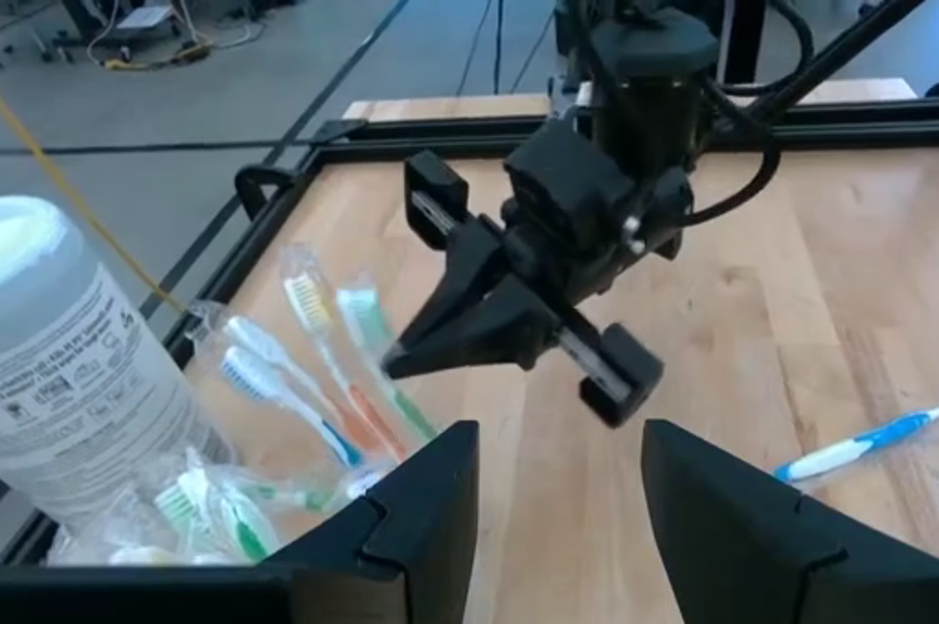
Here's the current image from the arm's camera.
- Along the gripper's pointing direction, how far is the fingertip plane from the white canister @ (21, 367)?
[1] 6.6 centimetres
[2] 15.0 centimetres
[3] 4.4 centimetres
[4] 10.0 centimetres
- 2
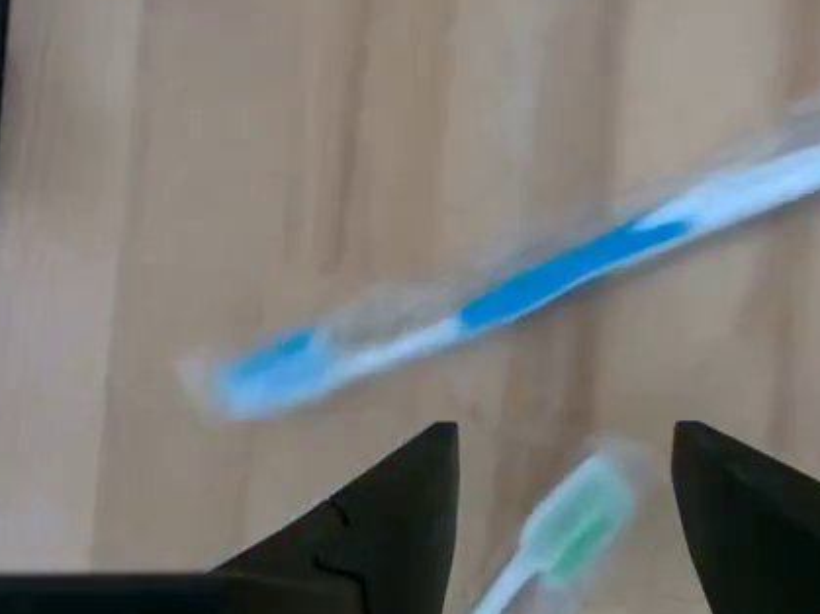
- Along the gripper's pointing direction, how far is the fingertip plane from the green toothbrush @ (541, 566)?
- 3.1 centimetres.
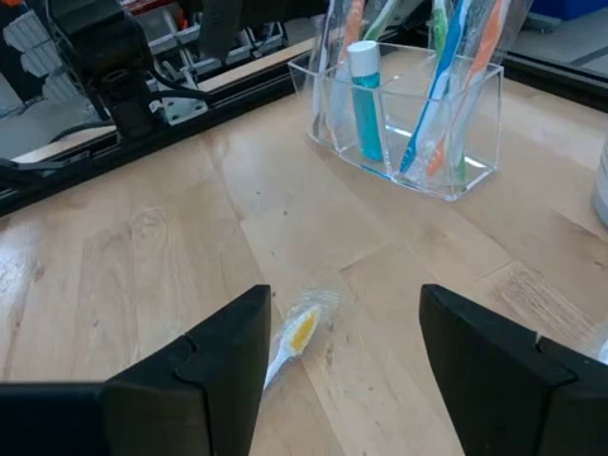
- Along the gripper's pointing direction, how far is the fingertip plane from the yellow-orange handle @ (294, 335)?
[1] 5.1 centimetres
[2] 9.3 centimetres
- 2
